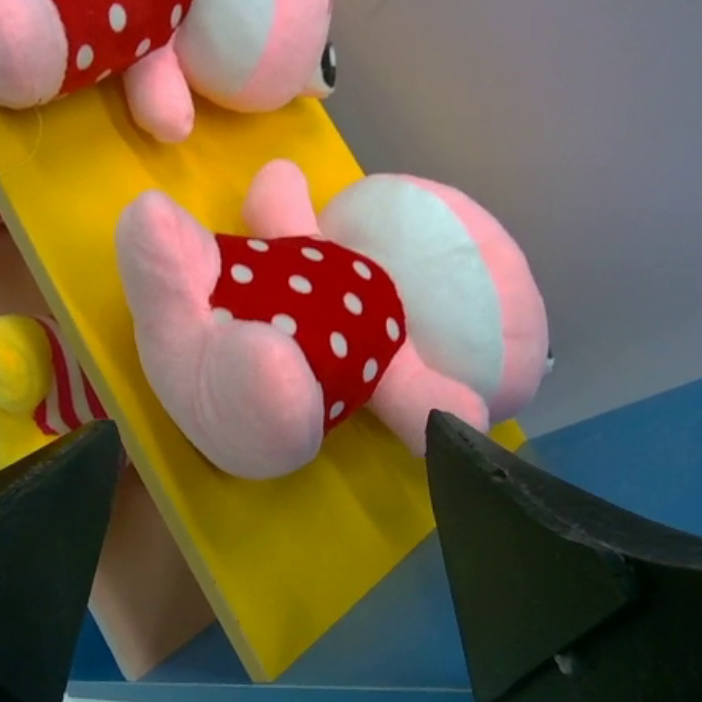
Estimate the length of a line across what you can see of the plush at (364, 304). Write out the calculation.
Physical span ≈ 15.1 cm
Opposite edges: (140, 354), (528, 268)
Span in pixels = √((528 − 140)² + (354 − 268)²) = 397 px
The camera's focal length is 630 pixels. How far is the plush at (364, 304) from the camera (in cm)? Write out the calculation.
Depth = focal length × physical span / span in pixels = 630 × 15.1 / 397 = 24.0 cm
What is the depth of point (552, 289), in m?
0.343
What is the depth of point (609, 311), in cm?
32.7
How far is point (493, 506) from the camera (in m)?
0.098
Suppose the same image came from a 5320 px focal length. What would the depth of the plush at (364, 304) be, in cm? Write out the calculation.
Depth = focal length × physical span / span in pixels = 5320 × 15.1 / 397 = 202.3 cm
